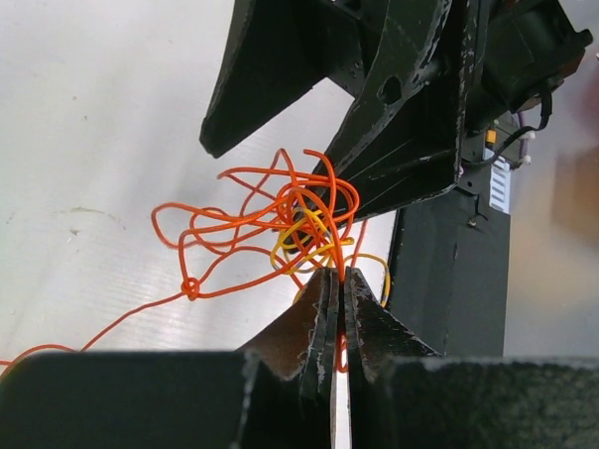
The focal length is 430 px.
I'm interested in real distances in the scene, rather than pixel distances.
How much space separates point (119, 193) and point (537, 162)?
18.39 inches

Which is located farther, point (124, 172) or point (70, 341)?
point (124, 172)

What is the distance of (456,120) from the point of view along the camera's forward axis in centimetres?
15.4

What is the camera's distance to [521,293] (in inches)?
16.90

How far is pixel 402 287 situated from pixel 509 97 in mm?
209

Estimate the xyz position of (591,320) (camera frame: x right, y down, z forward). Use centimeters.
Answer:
(33.8, 11.2, 45.6)

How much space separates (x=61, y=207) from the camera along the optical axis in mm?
303

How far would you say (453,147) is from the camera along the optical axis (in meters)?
0.166

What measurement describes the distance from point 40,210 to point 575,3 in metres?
0.432

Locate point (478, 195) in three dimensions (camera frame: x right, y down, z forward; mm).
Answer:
(193, -31, 444)

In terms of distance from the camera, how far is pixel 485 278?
41.6 cm

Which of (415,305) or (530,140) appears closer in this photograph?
(415,305)

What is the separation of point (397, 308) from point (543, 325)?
186 mm

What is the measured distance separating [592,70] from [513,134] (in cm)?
32.0

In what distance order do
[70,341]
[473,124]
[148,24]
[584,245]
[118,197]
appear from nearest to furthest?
[70,341]
[118,197]
[148,24]
[473,124]
[584,245]

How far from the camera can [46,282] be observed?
0.941 ft

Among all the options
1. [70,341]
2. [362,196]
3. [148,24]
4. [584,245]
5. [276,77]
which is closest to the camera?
[362,196]

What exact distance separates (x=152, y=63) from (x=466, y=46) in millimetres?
294

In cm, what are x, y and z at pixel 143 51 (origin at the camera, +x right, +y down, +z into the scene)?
(-12.5, -14.0, 35.6)

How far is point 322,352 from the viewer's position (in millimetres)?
78

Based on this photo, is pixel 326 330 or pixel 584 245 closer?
pixel 326 330

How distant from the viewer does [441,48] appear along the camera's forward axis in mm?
133

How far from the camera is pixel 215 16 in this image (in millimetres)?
390
